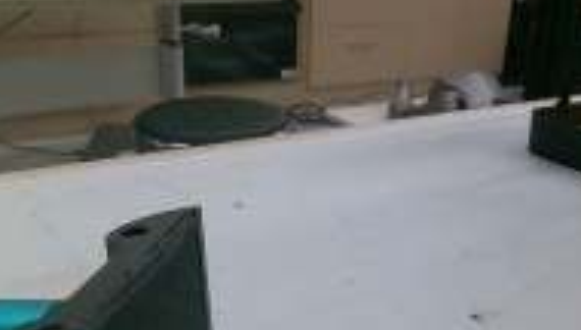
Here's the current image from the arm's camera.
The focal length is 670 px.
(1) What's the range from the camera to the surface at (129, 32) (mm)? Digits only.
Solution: 2220
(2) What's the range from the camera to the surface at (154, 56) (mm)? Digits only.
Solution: 2061
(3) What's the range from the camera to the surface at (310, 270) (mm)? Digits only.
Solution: 296
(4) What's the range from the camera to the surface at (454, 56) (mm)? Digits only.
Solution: 3298
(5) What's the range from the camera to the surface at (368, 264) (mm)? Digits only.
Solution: 302
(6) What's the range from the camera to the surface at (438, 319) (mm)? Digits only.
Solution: 256
